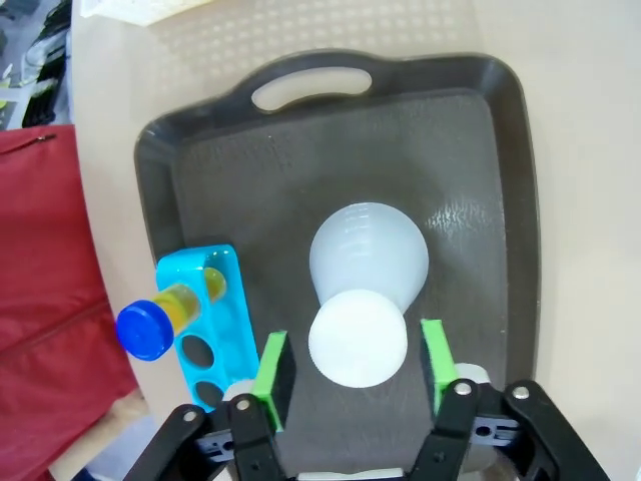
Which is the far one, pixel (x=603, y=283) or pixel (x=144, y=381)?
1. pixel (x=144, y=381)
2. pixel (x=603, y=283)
1. pixel (x=144, y=381)
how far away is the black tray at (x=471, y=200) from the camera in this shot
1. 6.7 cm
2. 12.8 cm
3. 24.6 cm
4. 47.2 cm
3. 24.6 cm
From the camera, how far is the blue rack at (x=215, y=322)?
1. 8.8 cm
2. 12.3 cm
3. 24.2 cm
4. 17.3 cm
3. 24.2 cm
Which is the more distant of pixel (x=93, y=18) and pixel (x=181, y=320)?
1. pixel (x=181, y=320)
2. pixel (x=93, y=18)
2. pixel (x=93, y=18)
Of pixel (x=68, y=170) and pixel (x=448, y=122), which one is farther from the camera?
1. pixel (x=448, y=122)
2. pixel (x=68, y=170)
2. pixel (x=68, y=170)
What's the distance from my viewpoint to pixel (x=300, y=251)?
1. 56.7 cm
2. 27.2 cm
2. 27.2 cm
